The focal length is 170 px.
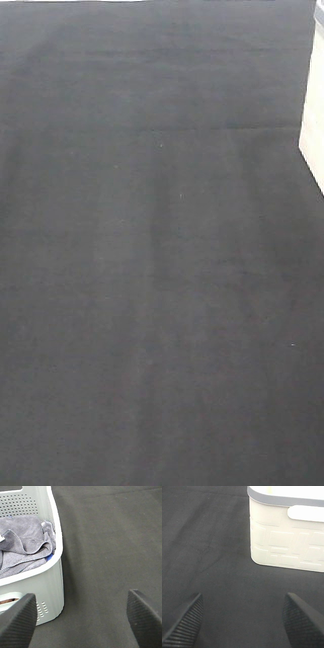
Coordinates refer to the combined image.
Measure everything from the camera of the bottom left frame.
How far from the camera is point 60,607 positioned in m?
0.351

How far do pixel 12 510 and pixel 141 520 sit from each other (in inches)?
17.29

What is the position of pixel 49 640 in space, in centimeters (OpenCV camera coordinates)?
(-6.3, 14.7, 34.3)

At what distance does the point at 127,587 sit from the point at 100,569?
85mm

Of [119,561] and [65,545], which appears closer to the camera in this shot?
[119,561]

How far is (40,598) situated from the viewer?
27.2cm

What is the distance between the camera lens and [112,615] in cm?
37.4

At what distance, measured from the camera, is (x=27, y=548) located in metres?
0.399

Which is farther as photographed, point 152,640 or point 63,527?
point 63,527

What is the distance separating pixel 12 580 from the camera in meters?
0.202

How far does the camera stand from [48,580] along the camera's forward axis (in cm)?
24.5

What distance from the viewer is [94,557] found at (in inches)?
18.88

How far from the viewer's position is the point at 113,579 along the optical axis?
0.433 metres

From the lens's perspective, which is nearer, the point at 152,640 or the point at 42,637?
the point at 152,640

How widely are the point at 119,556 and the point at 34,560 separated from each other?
0.797 ft

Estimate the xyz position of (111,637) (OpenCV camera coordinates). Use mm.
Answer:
(62, 142, 347)

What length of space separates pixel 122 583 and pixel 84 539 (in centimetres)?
19.1
